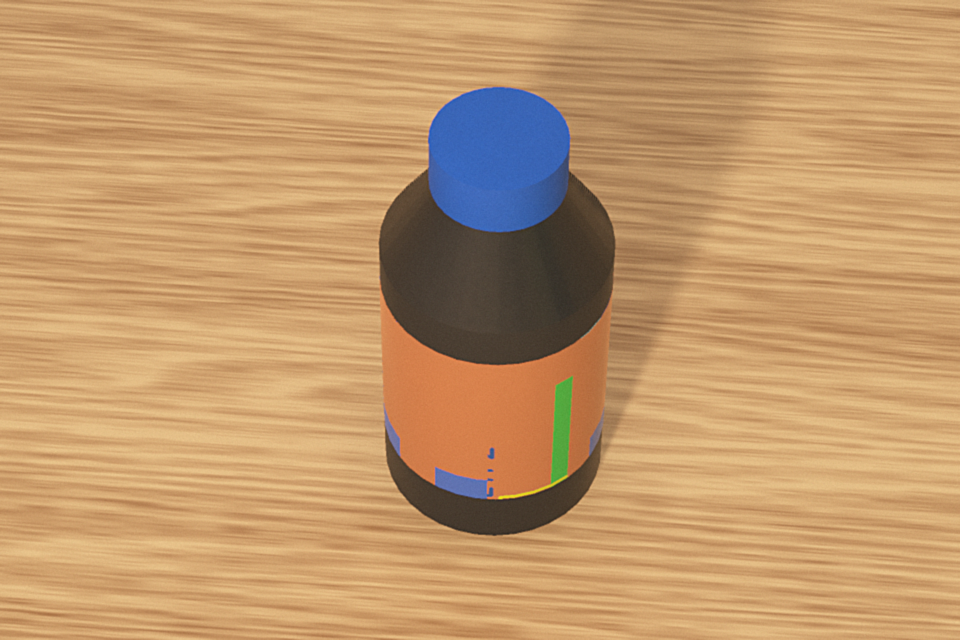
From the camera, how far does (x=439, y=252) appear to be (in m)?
0.567

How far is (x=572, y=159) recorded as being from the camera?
70.5 cm

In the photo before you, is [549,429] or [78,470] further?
[78,470]

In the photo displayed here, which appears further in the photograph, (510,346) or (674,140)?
(674,140)

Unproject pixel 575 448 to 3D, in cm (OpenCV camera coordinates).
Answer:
(2.2, 3.0, 61.4)

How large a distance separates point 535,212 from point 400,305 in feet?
0.132

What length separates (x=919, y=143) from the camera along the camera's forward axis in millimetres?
709

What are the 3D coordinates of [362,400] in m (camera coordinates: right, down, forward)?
(-0.029, 0.020, 0.653)

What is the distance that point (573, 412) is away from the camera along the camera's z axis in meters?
0.601

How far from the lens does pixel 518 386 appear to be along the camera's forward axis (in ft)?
1.914

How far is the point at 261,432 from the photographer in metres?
0.646

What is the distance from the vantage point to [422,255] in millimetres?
570

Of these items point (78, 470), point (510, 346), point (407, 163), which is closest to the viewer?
point (510, 346)

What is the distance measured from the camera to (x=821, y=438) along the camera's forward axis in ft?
2.121

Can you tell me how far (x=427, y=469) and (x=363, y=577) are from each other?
1.18 inches

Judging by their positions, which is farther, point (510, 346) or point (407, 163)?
point (407, 163)

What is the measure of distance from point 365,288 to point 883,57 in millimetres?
163

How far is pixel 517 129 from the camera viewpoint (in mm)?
561

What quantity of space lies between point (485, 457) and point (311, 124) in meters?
0.145

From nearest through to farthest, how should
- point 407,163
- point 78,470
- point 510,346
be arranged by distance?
point 510,346 → point 78,470 → point 407,163

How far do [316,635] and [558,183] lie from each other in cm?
12.6

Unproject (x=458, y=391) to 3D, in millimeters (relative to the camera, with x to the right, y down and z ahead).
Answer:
(-5, 16, 586)

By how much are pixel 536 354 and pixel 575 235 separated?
0.091ft
